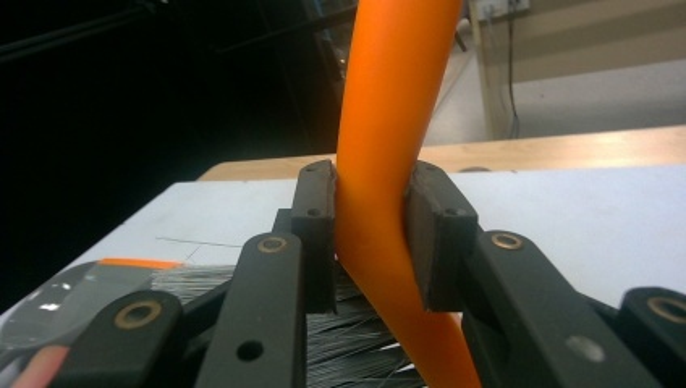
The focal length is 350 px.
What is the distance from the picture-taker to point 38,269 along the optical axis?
1015 mm

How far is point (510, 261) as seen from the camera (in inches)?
2.65

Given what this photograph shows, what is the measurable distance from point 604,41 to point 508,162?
1064mm

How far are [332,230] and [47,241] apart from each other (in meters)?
1.296

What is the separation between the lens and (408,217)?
0.098m

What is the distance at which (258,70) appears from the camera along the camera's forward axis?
1469 millimetres

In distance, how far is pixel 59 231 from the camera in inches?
41.60

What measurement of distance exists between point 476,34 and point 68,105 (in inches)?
56.07

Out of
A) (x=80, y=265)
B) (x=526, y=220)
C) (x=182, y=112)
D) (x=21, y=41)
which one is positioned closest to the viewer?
(x=526, y=220)

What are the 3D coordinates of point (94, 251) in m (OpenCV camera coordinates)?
(-0.385, 0.088, 0.543)

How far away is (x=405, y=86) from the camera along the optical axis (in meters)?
0.083

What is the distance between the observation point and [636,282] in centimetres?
22.4

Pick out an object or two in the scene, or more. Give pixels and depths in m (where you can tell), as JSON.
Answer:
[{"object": "dustpan", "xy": [89, 283], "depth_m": 0.459}, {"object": "bristles", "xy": [355, 343]}]

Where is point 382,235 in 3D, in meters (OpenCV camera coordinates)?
(0.011, 0.011, 0.097)

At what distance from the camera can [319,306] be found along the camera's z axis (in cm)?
8.4

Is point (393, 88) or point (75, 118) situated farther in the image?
point (75, 118)

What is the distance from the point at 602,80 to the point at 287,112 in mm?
1173

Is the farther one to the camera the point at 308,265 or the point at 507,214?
the point at 507,214
